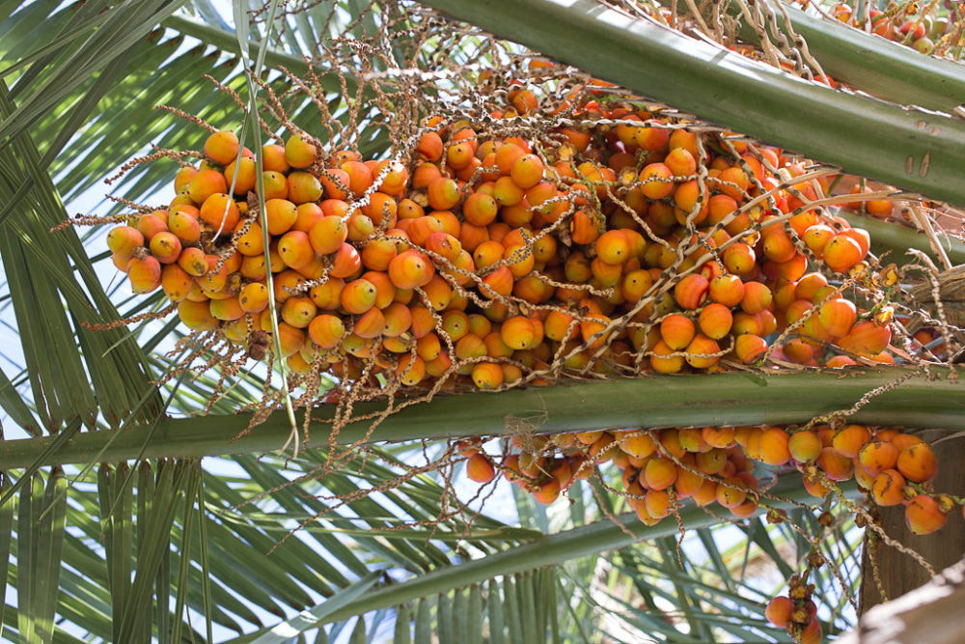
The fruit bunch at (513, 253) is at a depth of 33.6 inches.
